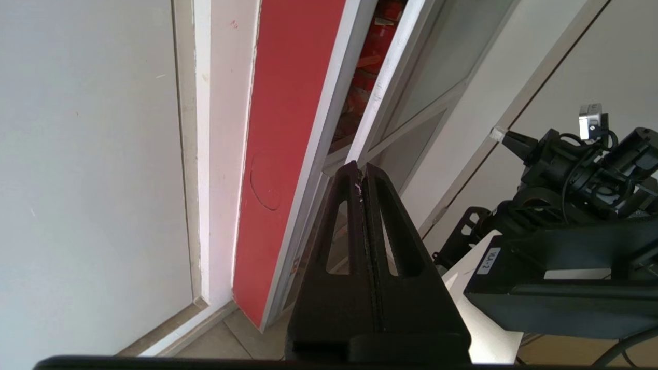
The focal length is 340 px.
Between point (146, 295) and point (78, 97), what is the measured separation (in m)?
0.519

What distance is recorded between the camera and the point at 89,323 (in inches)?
27.46

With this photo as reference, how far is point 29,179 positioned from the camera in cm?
44.0

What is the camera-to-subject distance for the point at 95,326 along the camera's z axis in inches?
28.19

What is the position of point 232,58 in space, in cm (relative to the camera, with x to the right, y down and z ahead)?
(-14.8, -19.3, 51.4)

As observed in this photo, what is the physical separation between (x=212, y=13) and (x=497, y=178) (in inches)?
37.33

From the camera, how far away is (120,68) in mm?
438

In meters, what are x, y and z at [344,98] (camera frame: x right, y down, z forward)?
(0.022, -0.127, 0.494)

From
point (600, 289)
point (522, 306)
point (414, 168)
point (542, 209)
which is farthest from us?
point (414, 168)

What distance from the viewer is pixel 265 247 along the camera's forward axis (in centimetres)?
80.7

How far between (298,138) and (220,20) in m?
0.198

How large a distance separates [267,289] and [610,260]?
84.2cm

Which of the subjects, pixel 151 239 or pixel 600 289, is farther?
pixel 151 239

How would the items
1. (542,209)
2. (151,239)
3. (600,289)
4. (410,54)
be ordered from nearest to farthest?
(600,289), (410,54), (542,209), (151,239)

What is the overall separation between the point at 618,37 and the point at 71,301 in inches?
49.27

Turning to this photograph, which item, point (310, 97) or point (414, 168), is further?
point (414, 168)

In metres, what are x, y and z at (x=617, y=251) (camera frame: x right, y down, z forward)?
(0.225, 0.052, 0.259)

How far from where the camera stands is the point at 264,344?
4.409 feet

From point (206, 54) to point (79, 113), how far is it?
18.3 centimetres

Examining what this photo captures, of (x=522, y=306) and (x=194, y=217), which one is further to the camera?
(x=194, y=217)

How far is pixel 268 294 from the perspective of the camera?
3.217 feet

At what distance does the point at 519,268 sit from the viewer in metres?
0.290

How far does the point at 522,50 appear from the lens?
2.819 feet
